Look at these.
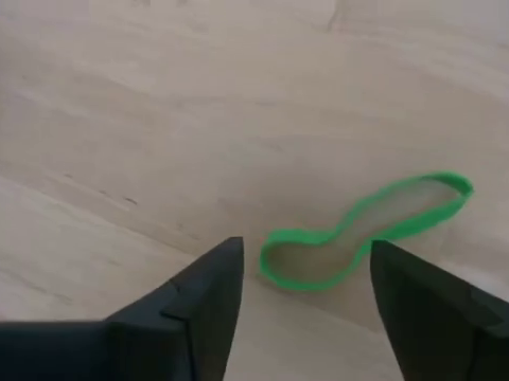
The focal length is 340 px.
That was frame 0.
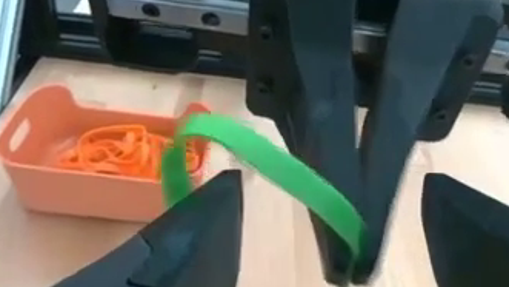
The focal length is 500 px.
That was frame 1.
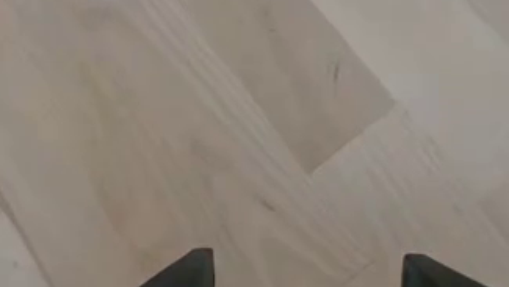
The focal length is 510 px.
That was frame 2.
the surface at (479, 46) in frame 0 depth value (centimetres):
11.8
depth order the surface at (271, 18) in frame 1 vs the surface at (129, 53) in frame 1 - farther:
surface at (129, 53) in frame 1
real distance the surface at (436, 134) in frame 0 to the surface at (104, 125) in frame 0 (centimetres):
11.9
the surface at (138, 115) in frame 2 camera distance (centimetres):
25.2
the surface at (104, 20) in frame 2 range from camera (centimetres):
26.5
